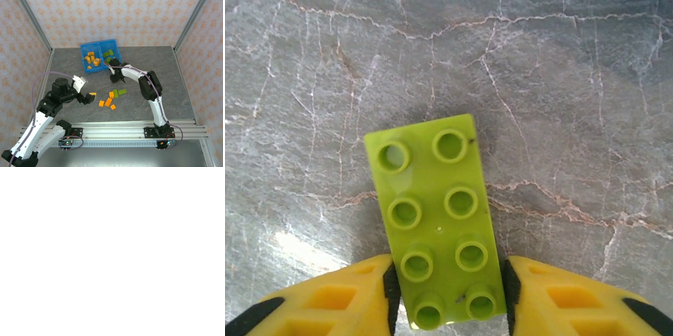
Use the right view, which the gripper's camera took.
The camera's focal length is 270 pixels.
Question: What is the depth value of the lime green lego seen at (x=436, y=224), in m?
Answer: ~0.081 m.

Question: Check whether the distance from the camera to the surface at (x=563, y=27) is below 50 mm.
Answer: No.

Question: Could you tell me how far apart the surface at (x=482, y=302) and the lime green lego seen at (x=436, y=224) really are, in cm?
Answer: ~2.9 cm.

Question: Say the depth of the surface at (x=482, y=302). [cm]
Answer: ~8.5 cm.

